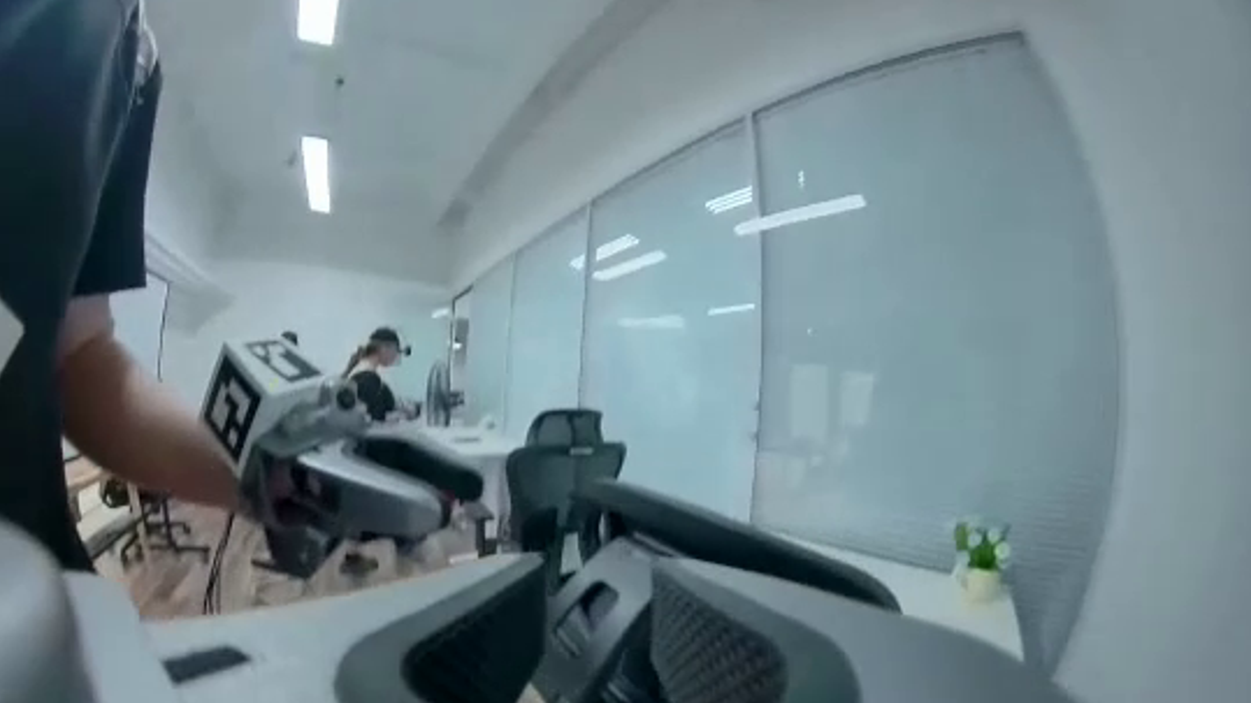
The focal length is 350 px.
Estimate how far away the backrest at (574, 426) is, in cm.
140.0
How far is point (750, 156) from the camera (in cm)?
123.7
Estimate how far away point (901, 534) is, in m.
0.84
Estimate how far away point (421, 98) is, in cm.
209.9
